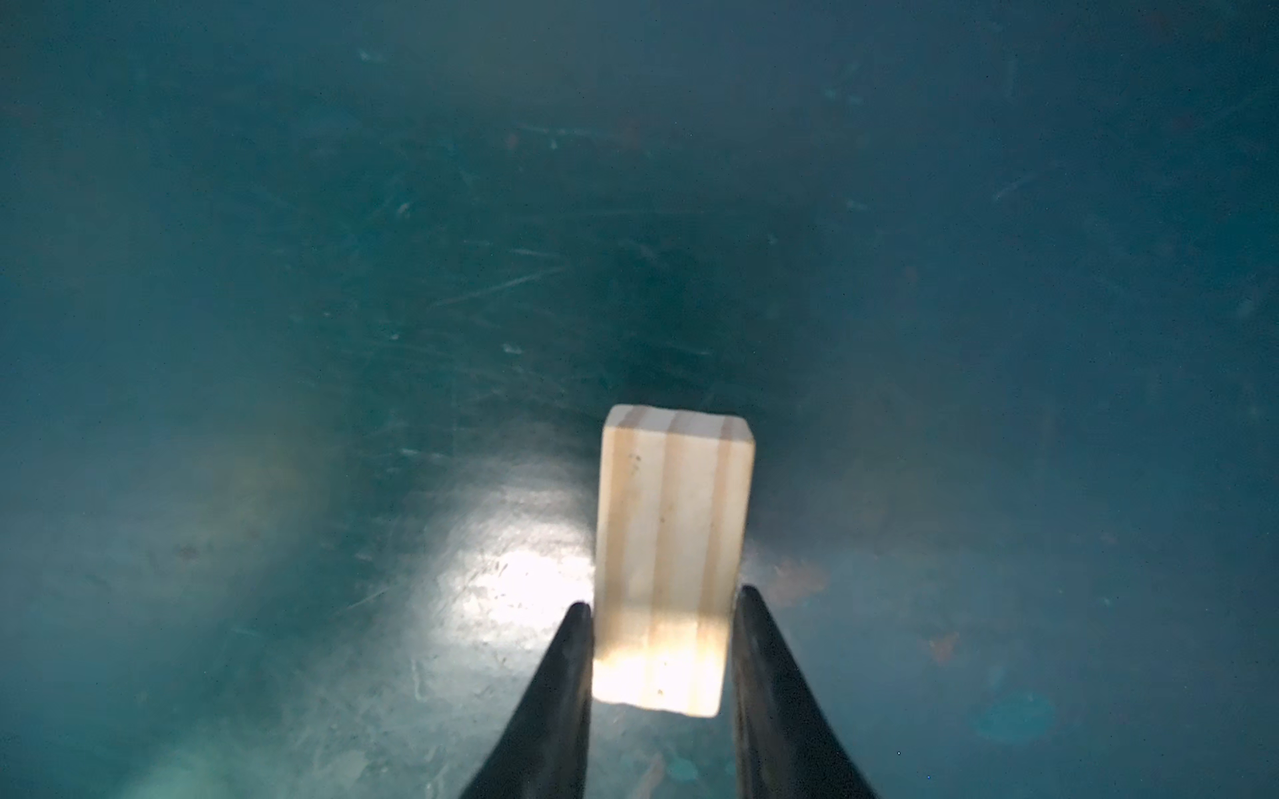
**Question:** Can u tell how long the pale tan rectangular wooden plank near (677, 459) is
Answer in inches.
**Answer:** 2.3in

